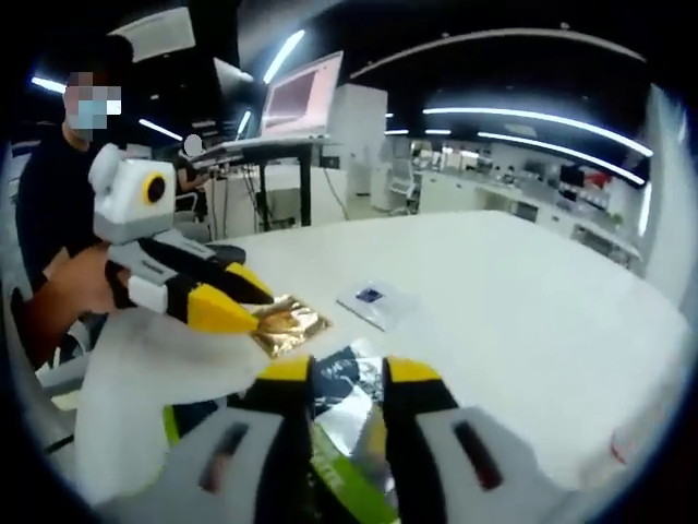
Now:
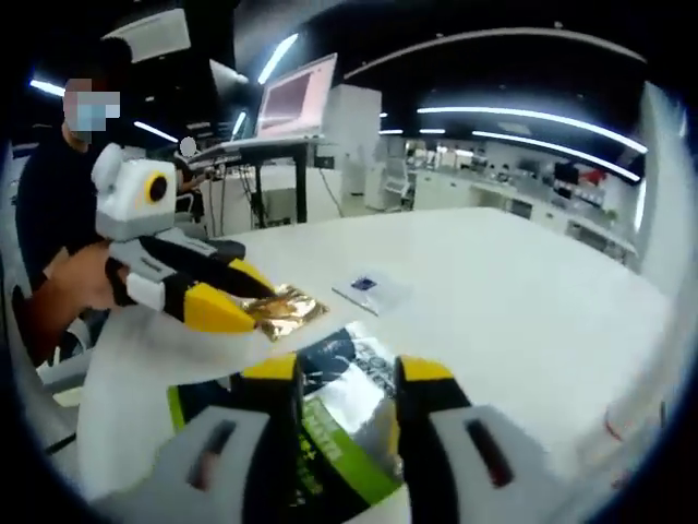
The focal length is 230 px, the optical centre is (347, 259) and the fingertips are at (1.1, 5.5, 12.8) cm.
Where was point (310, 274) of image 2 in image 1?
[312, 283]
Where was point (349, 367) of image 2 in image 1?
[353, 389]
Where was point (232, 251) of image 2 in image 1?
[232, 256]
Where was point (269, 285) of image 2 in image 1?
[269, 292]
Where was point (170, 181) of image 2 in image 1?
[168, 182]
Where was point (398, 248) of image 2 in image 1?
[404, 255]
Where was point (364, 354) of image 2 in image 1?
[369, 375]
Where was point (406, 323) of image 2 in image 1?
[413, 340]
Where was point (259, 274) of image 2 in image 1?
[258, 280]
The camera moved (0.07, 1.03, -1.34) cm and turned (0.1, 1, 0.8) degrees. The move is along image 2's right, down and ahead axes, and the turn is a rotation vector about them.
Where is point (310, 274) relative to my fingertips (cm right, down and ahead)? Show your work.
Same point in image 1: (312, 283)
Lens distortion: small
Without the rotation = (312, 283) rotated by (-0.1, -1, -0.8) degrees = (308, 284)
Shift in y = 284 - 274 = 10 px
Pixels from centre = 284 - 259 = 25 px
Depth = (focal length · move down - pixels from centre · move ahead) / shift = (230 · 1.03 - 25 · (-1.34)) / 10 = (236.9 - (-33.5)) / 10 = 270.4 / 10 = 27.0 cm
Right of the camera ≈ -4.5 cm
Down from the camera ≈ 1.8 cm
From the fingertips = (right, down, depth) - fingertips = (-4.5, 1.8, 27.0) - (1.1, 5.5, 12.8) = (-5.6, -3.7, 14.2) cm
Between the fingers? no
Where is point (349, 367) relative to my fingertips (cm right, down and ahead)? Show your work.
Same point in image 1: (353, 389)
Lens distortion: too large to triangulate
Estimated depth ≈ 14.3 cm
Right of the camera ≈ 0.1 cm
Down from the camera ≈ 7.3 cm
From the fingertips = (right, down, depth) - fingertips = (0.1, 7.3, 14.3) - (1.1, 5.5, 12.8) = (-1.0, 1.8, 1.5) cm
Between the fingers? no
